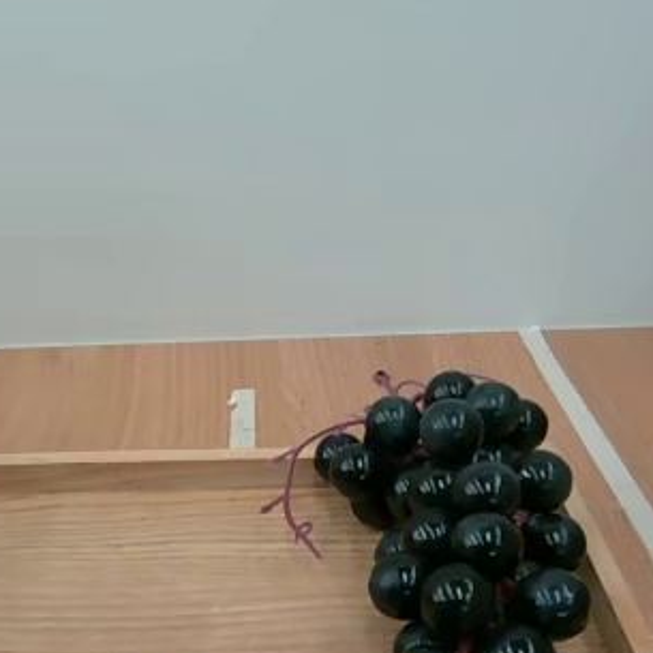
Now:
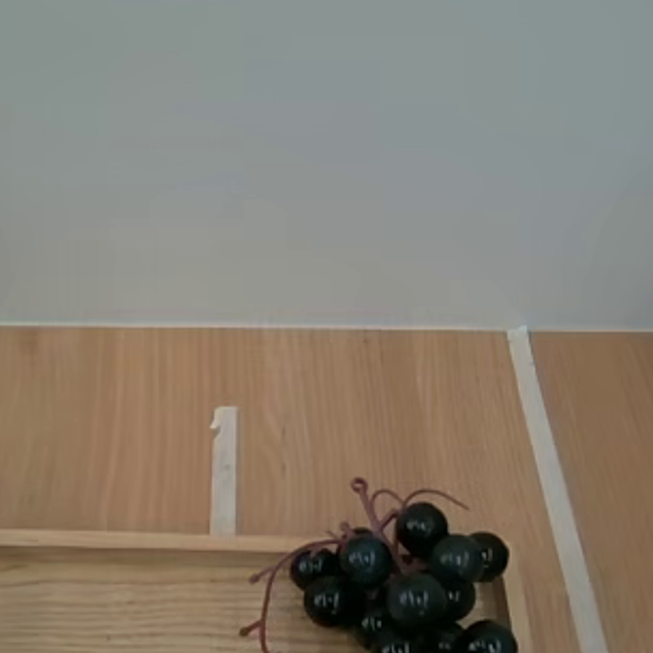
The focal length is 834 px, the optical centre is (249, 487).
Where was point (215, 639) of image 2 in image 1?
[235, 543]
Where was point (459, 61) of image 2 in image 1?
[439, 31]
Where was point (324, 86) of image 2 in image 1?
[321, 64]
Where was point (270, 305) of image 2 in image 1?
[285, 312]
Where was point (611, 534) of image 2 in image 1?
out of view
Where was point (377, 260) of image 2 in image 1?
[384, 253]
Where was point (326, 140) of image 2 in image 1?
[327, 120]
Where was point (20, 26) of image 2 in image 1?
[56, 17]
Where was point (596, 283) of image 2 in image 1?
[599, 271]
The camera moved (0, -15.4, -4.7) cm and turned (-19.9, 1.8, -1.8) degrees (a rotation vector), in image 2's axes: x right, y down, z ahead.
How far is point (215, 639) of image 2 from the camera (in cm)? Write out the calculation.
Same point in image 1: (235, 543)
Lens distortion: small
With the camera's turn undone = (235, 543) rotated by (19.9, -1.8, 1.8) degrees = (210, 246)
Disparity in y = 246 - 639 = -393 px
Pixels from centre = 246 - 487 = -241 px
Depth = (focal length * move down - pixels from centre * move ahead) / disparity = (834 * (-15.4) - (-241) * (-4.7)) / (-393) = (-12843.6 - 1132.7) / (-393) = -13976.3 / (-393) = 35.6 cm
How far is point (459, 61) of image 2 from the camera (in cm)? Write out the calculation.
Same point in image 1: (439, 31)
Lens distortion: small
With the camera's turn undone = (439, 31) rotated by (19.9, -1.8, 1.8) degrees = (492, -442)
Disparity in y = -442 - 61 = -503 px
Pixels from centre = -442 - 487 = -929 px
Depth = (focal length * move down - pixels from centre * move ahead) / disparity = (834 * (-15.4) - (-929) * (-4.7)) / (-503) = (-12843.6 - 4366.3) / (-503) = -17209.9 / (-503) = 34.2 cm
